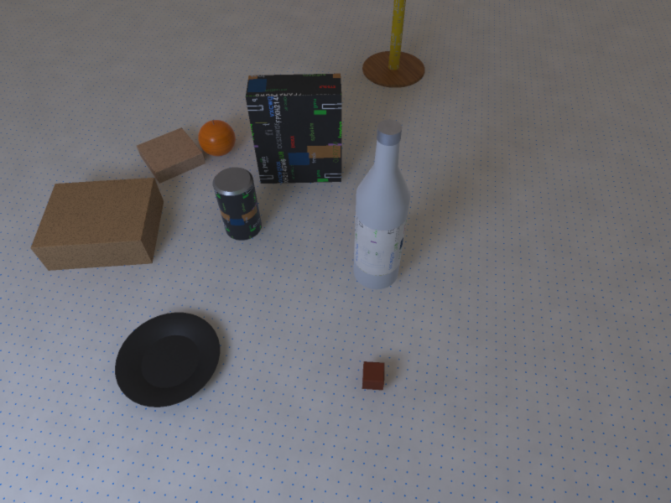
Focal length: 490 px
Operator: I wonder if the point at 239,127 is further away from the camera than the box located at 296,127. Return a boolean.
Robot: True
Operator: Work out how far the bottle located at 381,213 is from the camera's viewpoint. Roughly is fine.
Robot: 67 cm
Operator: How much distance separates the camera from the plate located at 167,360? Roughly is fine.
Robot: 74 cm
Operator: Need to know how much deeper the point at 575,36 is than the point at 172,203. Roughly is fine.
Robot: 36 cm
